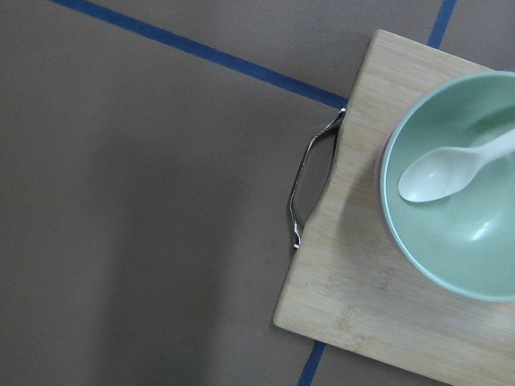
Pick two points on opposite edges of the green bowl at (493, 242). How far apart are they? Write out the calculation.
Actual size ≈ 13.2 cm
Opposite edges: (475, 74), (475, 298)
Size in the image = 298 - 74 = 224 px
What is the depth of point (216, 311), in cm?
32.4
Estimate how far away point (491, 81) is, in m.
0.248
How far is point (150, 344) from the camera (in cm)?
32.3
